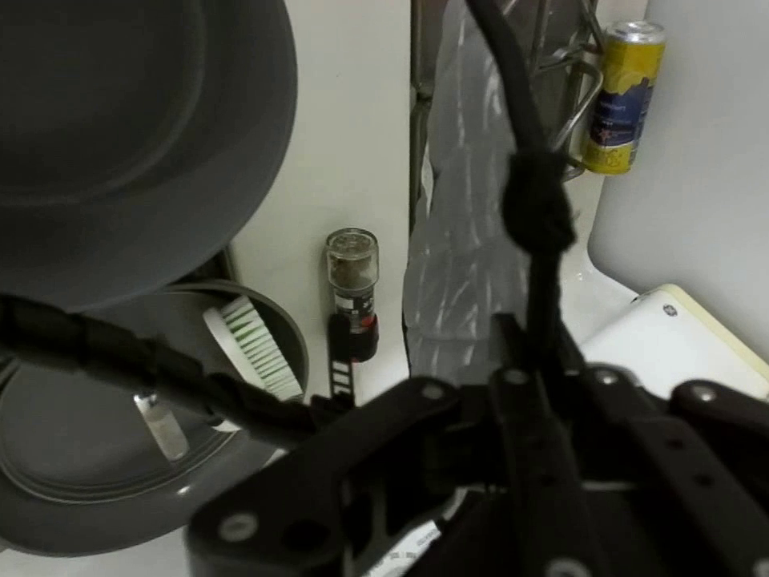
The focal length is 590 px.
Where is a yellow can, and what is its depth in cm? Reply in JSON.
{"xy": [635, 42], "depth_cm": 54.6}
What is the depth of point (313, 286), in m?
0.500
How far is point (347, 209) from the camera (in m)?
0.479
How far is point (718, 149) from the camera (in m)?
0.599
